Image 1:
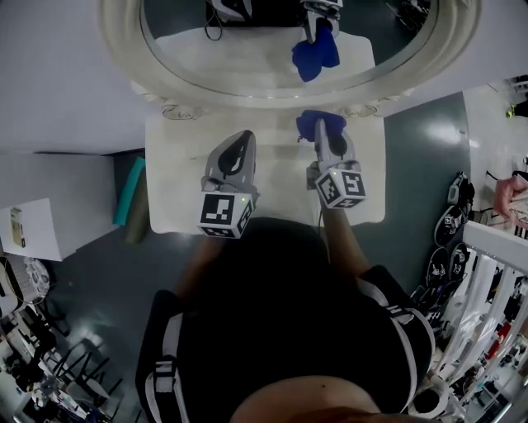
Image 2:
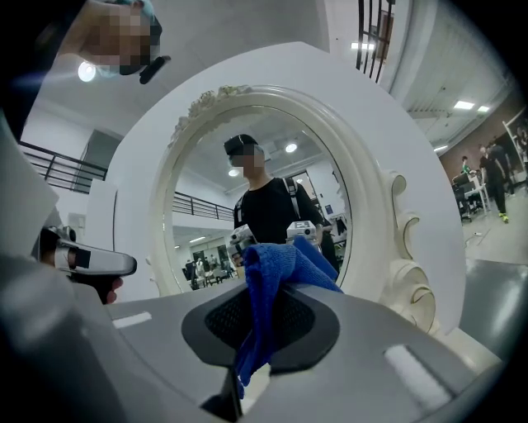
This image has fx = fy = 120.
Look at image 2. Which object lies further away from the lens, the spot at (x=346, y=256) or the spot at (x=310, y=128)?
the spot at (x=310, y=128)

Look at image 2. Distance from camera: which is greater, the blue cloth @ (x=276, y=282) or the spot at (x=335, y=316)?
the blue cloth @ (x=276, y=282)

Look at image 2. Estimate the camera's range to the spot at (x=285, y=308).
7.6 centimeters

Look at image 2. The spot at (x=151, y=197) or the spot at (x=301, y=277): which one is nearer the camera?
the spot at (x=301, y=277)

